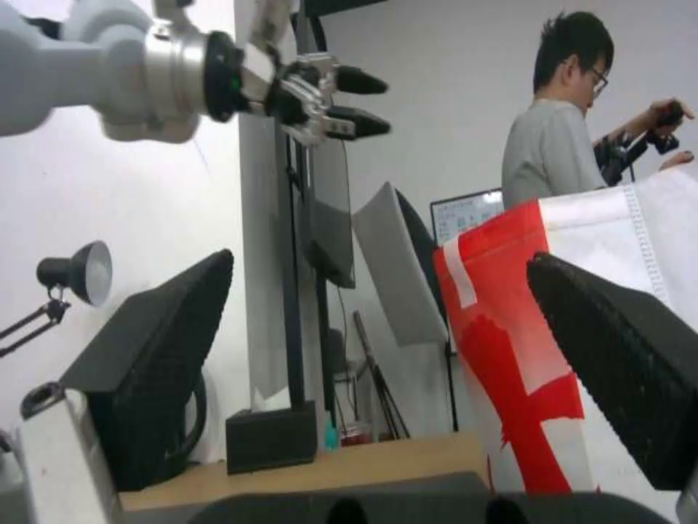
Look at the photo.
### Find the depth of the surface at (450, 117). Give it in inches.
120.0

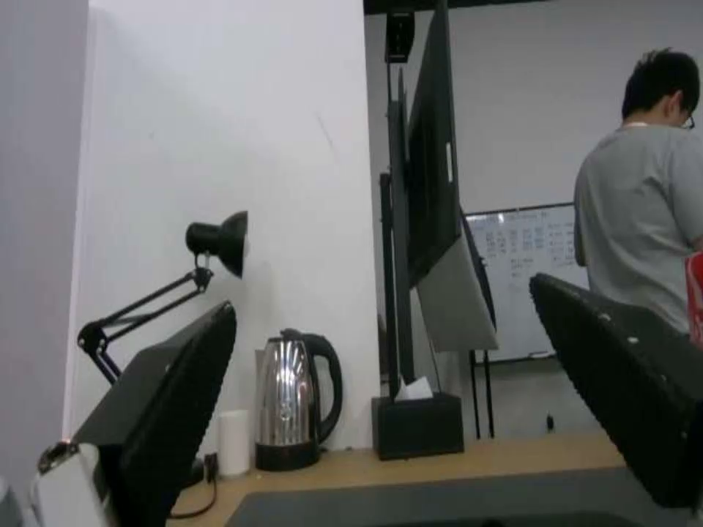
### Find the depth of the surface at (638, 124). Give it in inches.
46.6

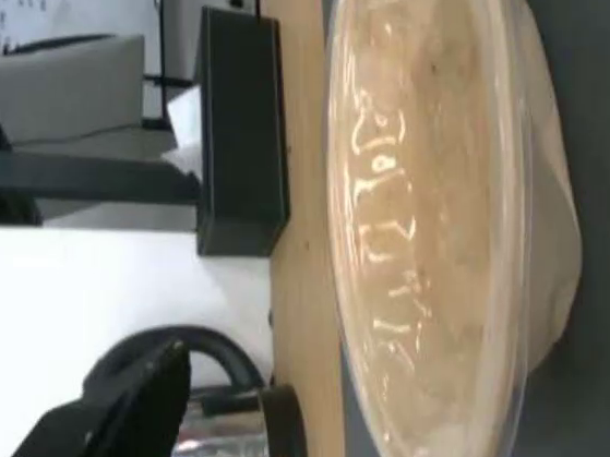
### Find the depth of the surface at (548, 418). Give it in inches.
8.6

